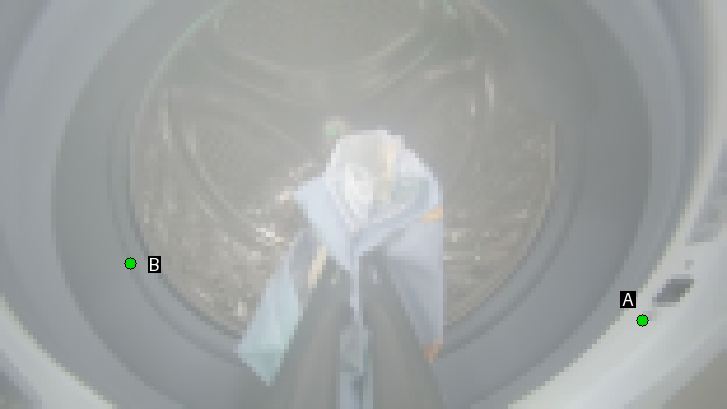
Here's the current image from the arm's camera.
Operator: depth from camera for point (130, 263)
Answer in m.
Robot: around 0.163 m
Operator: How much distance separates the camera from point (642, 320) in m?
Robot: around 0.163 m
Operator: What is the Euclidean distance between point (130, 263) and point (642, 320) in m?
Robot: around 0.311 m
